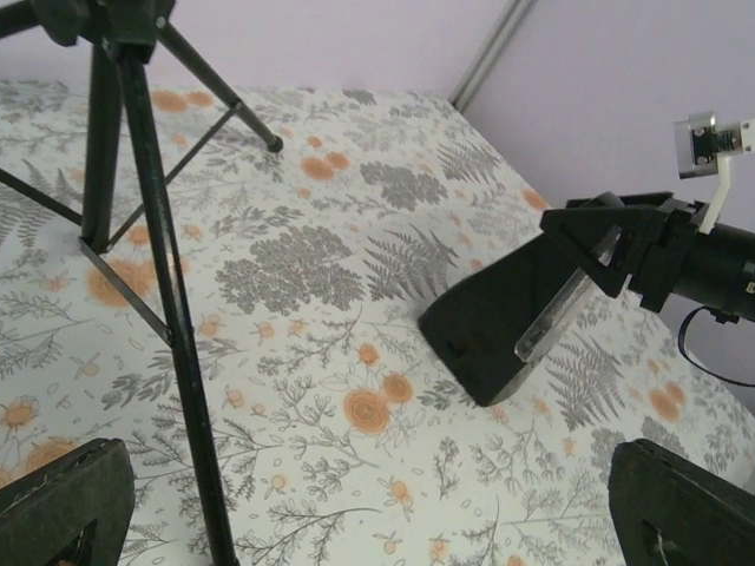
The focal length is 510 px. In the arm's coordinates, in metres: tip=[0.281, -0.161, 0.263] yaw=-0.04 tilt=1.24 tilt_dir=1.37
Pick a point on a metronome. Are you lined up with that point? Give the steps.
Metronome: at (497, 324)
Going straight down, the gripper lands: below the image
Gap right in the image ≈ 0.208 m
Gap up in the image ≈ 0.245 m
Image right, in the arm's axes = (cos(yaw), sin(yaw)) = (cos(-0.04), sin(-0.04)) = (0.999, -0.040)
Image up, in the arm's axes = (-sin(yaw), cos(yaw)) = (0.040, 0.999)
Move = gap right × image right + gap up × image up = 0.208 × (0.999, -0.040) + 0.245 × (0.040, 0.999) = (0.218, 0.236) m
Target = tip + move = (0.281, -0.161) + (0.218, 0.236) = (0.499, 0.075) m
Length of the move = √(0.218² + 0.236²) = 0.321 m
Lined up (within 0.02 m)? 0.321 ≥ 0.02, so no
